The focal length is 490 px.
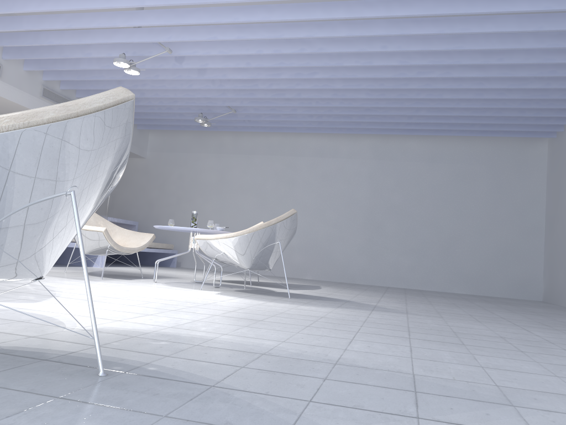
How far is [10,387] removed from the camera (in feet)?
3.59

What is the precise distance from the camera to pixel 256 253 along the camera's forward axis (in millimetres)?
4124

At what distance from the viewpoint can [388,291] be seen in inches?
260

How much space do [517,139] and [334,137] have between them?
2.96 metres

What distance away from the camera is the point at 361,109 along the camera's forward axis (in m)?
7.00

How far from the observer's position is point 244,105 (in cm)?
707

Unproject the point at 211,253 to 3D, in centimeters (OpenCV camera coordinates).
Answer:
(-62, 35, 422)

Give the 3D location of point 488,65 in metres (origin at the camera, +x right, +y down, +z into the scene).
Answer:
(2.22, -1.59, 5.29)

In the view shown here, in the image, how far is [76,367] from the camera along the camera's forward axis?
1.31 meters

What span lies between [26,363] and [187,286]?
3206 millimetres

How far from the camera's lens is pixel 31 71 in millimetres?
6454

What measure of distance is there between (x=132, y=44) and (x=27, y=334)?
4589 mm

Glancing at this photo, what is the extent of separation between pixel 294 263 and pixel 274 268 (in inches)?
14.4

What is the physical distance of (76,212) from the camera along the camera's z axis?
4.28 feet

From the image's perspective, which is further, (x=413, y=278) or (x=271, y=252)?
(x=413, y=278)

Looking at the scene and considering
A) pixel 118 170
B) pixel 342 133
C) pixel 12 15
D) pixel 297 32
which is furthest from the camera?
pixel 342 133

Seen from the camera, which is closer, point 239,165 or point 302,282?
point 302,282

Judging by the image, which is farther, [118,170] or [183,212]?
[183,212]

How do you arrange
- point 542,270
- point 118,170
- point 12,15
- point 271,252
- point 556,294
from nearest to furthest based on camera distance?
1. point 118,170
2. point 271,252
3. point 12,15
4. point 556,294
5. point 542,270

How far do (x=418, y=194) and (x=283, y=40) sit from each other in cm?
405

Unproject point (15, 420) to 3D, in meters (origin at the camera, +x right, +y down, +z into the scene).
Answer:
(-0.49, 0.38, 0.90)

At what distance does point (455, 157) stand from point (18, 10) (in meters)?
6.43

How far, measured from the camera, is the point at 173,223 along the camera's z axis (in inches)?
196
